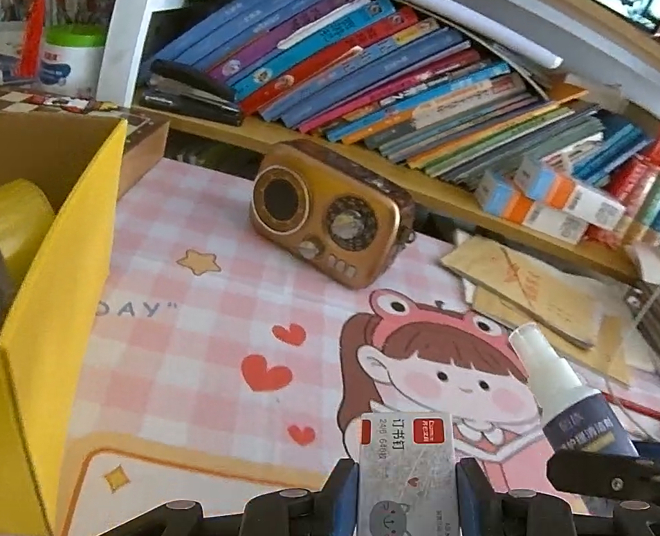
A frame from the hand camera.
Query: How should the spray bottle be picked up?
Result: Grip it around the body and avoid pressing the nozzle.
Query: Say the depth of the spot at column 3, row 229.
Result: Approximately 244 millimetres
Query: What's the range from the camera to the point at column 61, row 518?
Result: Approximately 203 millimetres
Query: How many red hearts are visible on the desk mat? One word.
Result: Three
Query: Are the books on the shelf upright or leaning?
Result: Leaning over
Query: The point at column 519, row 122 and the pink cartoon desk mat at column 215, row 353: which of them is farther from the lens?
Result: The point at column 519, row 122
